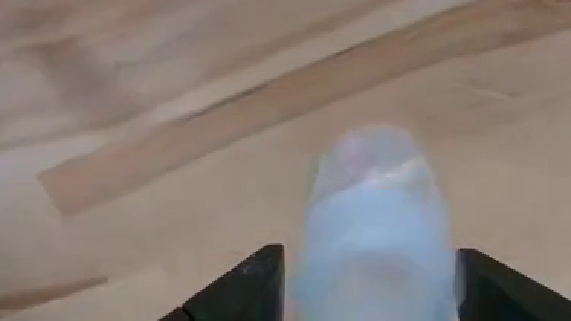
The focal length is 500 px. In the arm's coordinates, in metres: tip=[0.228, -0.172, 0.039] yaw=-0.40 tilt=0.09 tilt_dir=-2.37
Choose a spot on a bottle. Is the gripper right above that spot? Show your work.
Bottle: pixel (374, 295)
Where the gripper would land: (377, 274)
Offset right in the picture ≈ -0.001 m
Offset up in the picture ≈ 0.003 m
Picture right, in the arm's axes = (cos(yaw), sin(yaw)) = (cos(-0.40), sin(-0.40)) = (0.921, -0.389)
Picture up, in the arm's axes = (-sin(yaw), cos(yaw)) = (0.389, 0.921)
Move = offset right × picture right + offset up × picture up = -0.001 × (0.921, -0.389) + 0.003 × (0.389, 0.921) = (0.000, 0.003) m
New position = tip + move = (0.228, -0.172) + (0.000, 0.003) = (0.228, -0.169) m
Distance to move = √(0.000² + 0.003²) = 0.003 m
Lined up (within 0.02 m)? 0.003 < 0.02, so yes
